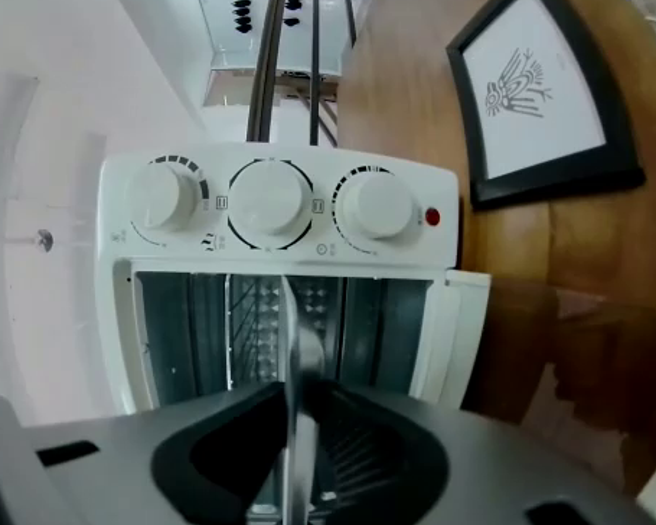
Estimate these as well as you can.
Query: What's the distance from my viewpoint to pixel column 440, row 287?
Result: Roughly 15.5 centimeters
Query: Nearer to camera: pixel column 454, row 110, or pixel column 444, row 352?
Result: Pixel column 444, row 352
Query: how far away is pixel column 440, row 191 from the camera in this shot
Result: Roughly 14.4 centimeters
